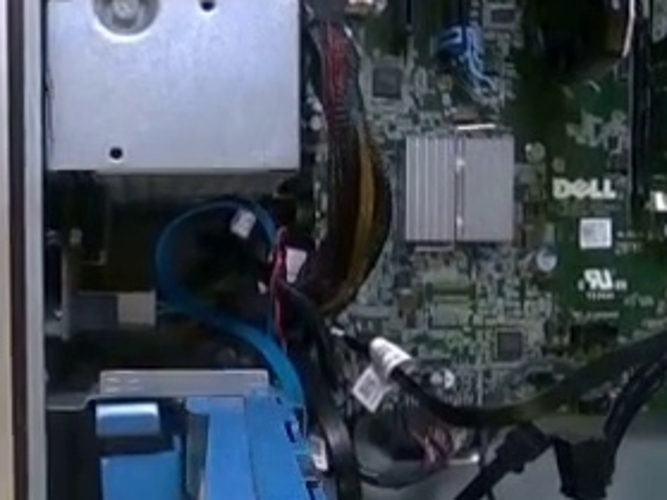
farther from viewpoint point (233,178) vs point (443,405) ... point (443,405)
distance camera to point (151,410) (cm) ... 23.6
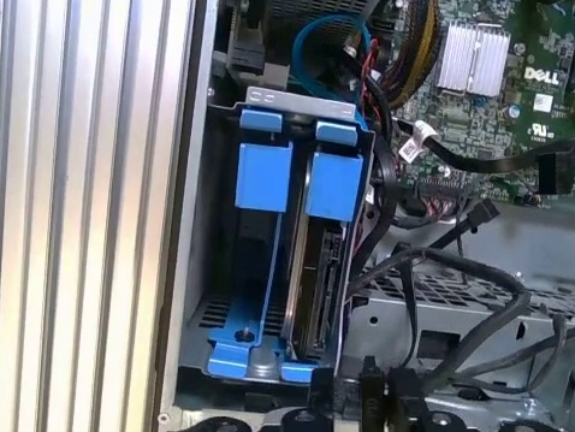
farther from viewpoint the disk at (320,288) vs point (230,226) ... point (230,226)
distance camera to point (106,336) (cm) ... 35.9
